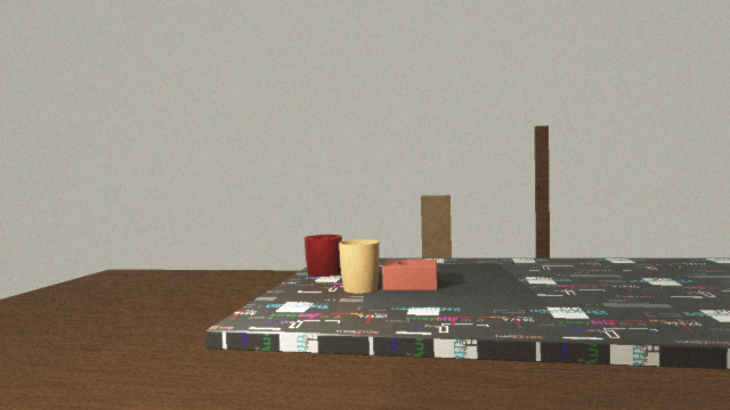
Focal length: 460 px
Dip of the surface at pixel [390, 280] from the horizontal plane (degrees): 90
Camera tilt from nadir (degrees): 87
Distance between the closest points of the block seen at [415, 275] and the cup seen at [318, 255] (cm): 12.9
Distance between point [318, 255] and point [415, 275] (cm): 25.1
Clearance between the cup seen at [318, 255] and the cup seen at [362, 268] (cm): 10.3
